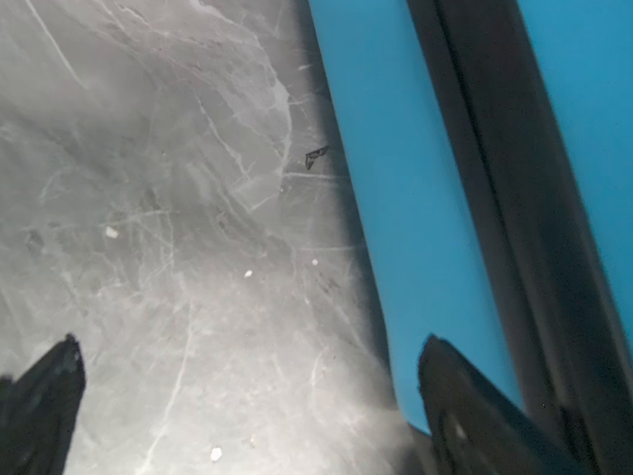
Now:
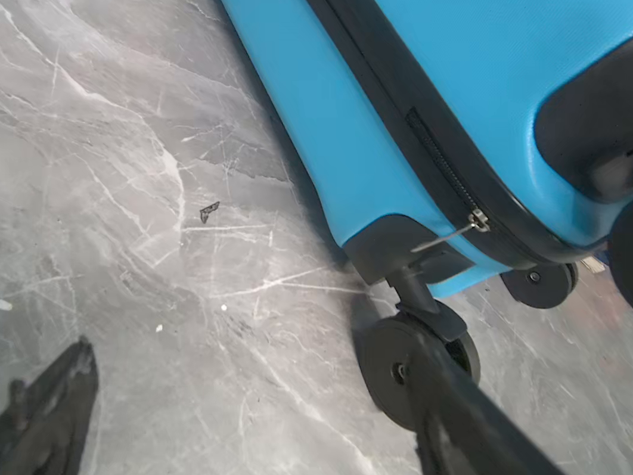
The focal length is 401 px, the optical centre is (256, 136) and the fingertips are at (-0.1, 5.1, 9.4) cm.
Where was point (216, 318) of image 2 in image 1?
[305, 272]
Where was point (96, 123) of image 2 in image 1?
[208, 43]
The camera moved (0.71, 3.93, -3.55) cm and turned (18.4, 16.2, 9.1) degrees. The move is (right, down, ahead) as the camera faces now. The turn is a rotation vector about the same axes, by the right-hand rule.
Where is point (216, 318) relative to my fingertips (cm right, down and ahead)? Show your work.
Match in image 1: (305, 272)
Lens distortion: small
Without the rotation = (305, 272) rotated by (-18.4, -16.2, -9.1) degrees = (225, 437)
Shift in y = 437 − 318 = 119 px
Pixels from centre = 437 − 136 = 301 px
Depth = (focal length × move down − pixels from centre × move ahead) / shift = (401 × 3.93 − 301 × (-3.55)) / 119 = (1575.93 − (-1068.55)) / 119 = 2644.48 / 119 = 22.2 cm
Right of the camera ≈ -2.2 cm
Down from the camera ≈ 9.5 cm
From the fingertips = (right, down, depth) − fingertips = (-2.2, 9.5, 22.2) − (-0.1, 5.1, 9.4) = (-2.1, 4.4, 12.8) cm
Between the fingers? no
